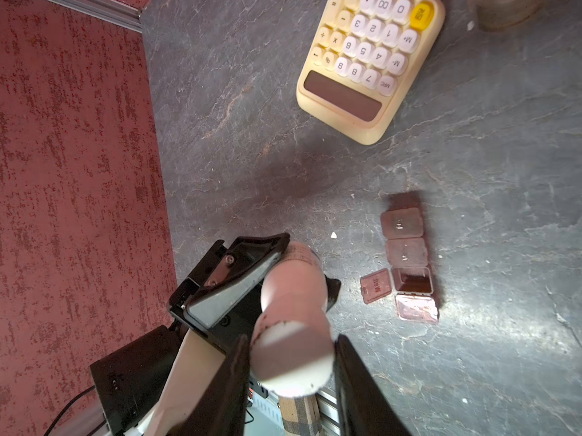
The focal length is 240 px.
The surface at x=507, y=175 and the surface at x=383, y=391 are 11 inches apart.
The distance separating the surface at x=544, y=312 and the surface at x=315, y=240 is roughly 9 inches.
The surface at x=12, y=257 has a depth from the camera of 19 inches.
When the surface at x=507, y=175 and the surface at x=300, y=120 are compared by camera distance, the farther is the surface at x=300, y=120.
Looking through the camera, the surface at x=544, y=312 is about 9 inches away.
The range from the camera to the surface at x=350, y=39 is 10 inches.
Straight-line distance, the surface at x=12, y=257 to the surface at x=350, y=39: 28 inches.
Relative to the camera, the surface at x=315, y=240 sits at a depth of 14 inches.
